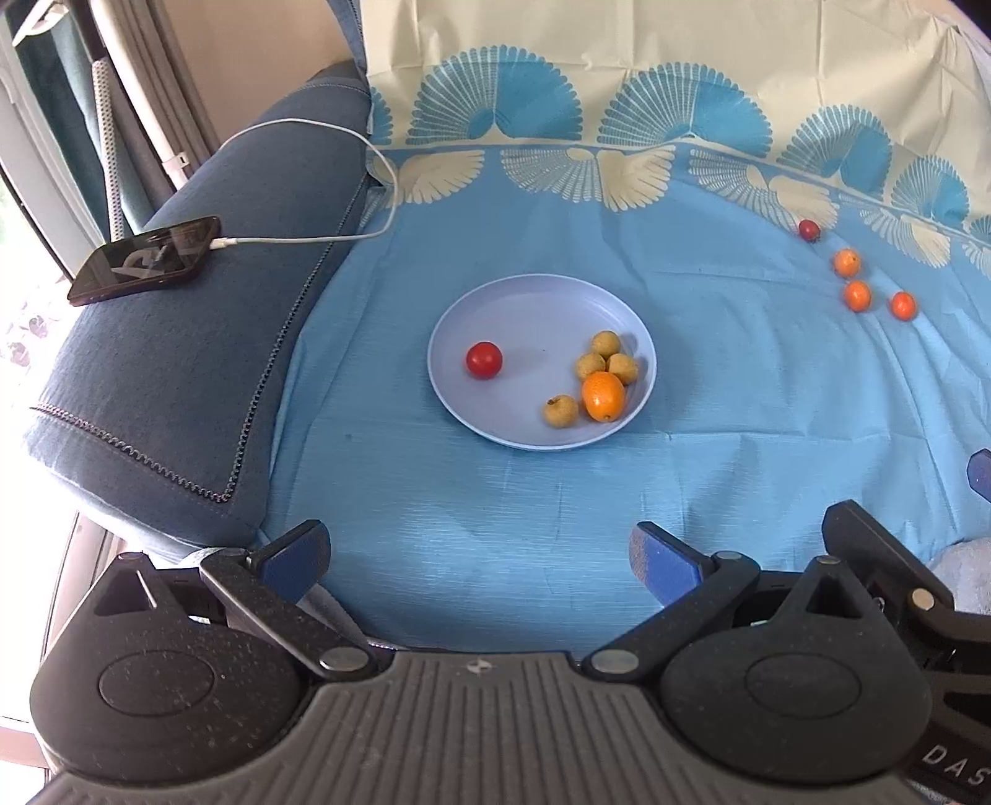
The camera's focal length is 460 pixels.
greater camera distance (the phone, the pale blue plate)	pale blue plate
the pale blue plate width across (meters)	0.191
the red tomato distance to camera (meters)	0.375
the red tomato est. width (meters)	0.032
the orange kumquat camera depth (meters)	0.341
